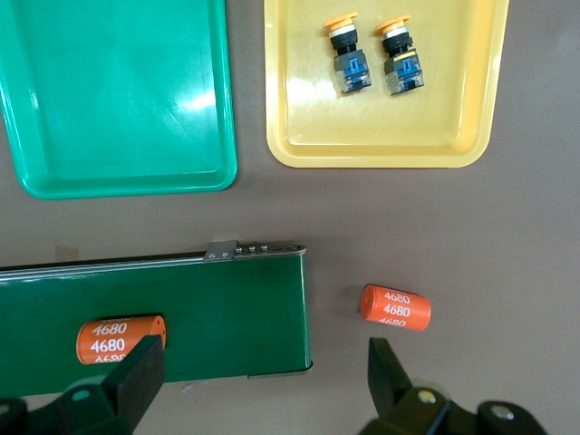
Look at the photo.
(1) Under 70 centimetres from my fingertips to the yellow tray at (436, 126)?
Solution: Yes
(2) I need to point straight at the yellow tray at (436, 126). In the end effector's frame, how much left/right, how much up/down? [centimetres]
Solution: 19.3 to the right, then 14.3 up
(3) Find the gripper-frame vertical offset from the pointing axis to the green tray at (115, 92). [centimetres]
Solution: 17.8 up
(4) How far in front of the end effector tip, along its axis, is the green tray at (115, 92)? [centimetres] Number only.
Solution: 26.7
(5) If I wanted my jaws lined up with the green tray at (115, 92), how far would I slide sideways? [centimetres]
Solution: 19.3 to the left
